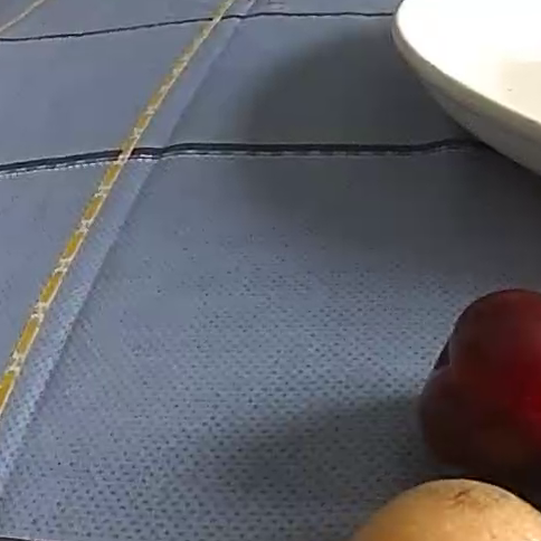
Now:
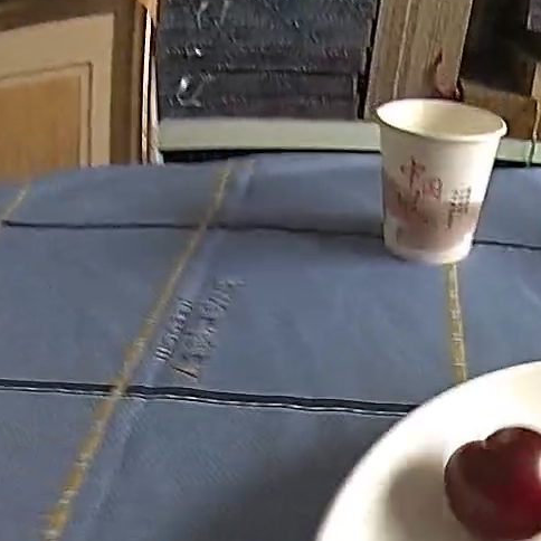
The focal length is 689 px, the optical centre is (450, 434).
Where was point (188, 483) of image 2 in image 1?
[283, 45]
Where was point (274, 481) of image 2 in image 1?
[350, 41]
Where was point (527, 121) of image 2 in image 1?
out of view
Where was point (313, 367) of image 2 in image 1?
[370, 3]
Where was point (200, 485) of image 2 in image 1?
[293, 45]
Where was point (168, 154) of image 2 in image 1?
out of view
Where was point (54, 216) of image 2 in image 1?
out of view
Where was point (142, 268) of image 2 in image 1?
out of view
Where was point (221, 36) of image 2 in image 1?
out of view
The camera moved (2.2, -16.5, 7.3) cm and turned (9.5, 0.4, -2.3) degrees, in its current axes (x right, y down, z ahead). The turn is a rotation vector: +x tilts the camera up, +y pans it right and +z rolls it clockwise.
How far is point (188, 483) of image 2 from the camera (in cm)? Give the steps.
Same point in image 1: (283, 45)
Lens distortion: too large to triangulate
Depth by eye ≈ 25.2 cm
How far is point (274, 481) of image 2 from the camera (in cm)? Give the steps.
Same point in image 1: (350, 41)
Lens distortion: too large to triangulate
Depth by eye ≈ 25.8 cm
